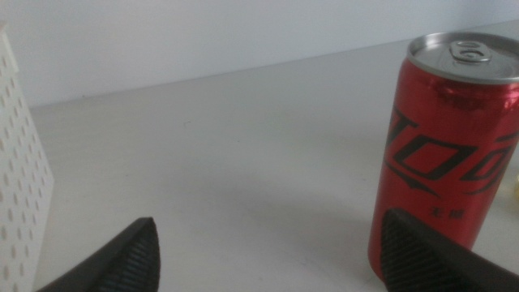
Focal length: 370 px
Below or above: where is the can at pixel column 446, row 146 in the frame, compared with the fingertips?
The can at pixel column 446, row 146 appears above the fingertips in the frame.
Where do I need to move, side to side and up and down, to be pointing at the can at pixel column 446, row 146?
3.0 inches to the right and 0.5 inches up to line up with the can at pixel column 446, row 146.
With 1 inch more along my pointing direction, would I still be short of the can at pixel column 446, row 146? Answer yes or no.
yes
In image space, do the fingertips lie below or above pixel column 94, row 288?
The fingertips appear above pixel column 94, row 288 in the frame.
